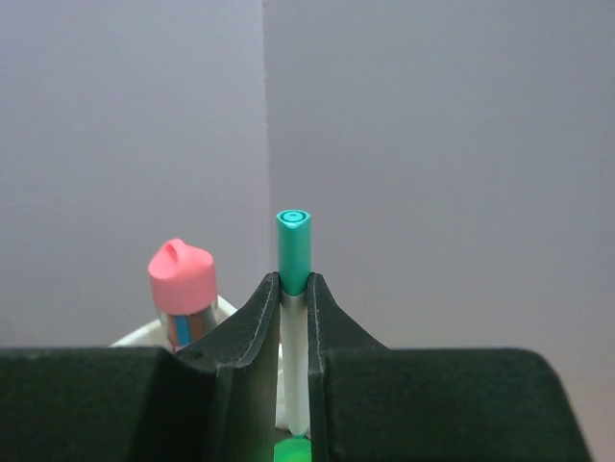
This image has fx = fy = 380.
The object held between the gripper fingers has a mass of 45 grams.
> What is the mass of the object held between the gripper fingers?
The held object has a mass of 45 grams.
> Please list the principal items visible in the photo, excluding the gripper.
Teal-capped pen, pink-topped item, white object, green item
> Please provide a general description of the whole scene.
Two dark gripper fingers are closed around a slim, white, pen-like object with a teal top. Behind them are an item with a pink top and part of a white object, and a bright green item is partly visible below. The background consists of plain grey surfaces.
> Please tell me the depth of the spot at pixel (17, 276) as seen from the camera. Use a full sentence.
From the viewpoint of this photo, the spot at pixel (17, 276) is 42.6 centimetres away.
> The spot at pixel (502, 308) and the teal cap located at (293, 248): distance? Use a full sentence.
As the crow flies, the spot at pixel (502, 308) to the teal cap located at (293, 248) is 34.4 centimetres.
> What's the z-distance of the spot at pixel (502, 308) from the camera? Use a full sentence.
From where the picture was taken, the spot at pixel (502, 308) is about 39.3 centimetres away.
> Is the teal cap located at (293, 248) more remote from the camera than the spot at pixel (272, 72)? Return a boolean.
false
